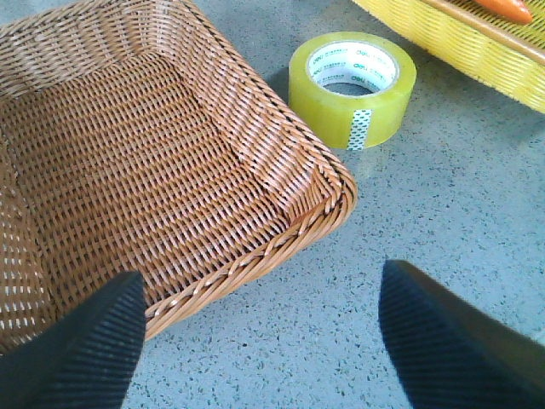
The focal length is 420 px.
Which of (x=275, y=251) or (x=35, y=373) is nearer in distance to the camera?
(x=35, y=373)

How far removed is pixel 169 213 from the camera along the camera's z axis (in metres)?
0.32

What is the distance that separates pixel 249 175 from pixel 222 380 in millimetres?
155

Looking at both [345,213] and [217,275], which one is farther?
[345,213]

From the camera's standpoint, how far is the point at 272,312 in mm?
289

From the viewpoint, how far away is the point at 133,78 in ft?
1.38

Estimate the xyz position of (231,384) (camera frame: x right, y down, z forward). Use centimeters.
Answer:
(-2.6, 12.4, 26.2)

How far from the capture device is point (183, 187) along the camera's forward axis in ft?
1.12

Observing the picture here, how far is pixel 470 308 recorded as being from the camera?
0.08 meters

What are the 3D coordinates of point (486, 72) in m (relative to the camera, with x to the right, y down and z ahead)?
(0.197, -0.104, 0.388)

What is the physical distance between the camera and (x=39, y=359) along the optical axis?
0.07 meters

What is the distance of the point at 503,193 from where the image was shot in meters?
0.34

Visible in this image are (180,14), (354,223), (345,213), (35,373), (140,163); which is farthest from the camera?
(180,14)

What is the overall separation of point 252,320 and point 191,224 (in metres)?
0.09

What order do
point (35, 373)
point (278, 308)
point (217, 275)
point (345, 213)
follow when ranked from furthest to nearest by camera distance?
1. point (278, 308)
2. point (345, 213)
3. point (217, 275)
4. point (35, 373)

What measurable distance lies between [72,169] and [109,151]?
3.3cm

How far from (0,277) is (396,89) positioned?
0.32 meters

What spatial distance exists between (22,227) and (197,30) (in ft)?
0.74

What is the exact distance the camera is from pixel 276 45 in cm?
47.7

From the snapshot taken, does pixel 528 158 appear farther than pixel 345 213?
Yes

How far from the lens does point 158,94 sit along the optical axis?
16.10 inches

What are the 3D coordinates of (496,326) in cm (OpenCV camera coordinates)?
(4.1, 2.6, 7.7)

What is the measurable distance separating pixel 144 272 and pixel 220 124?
15.0 cm
